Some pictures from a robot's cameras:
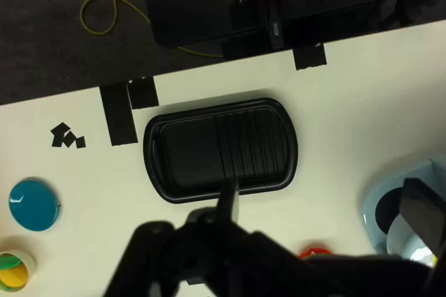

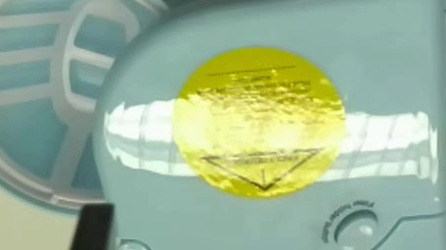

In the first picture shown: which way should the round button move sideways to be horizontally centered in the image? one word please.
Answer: right
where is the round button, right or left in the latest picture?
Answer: right
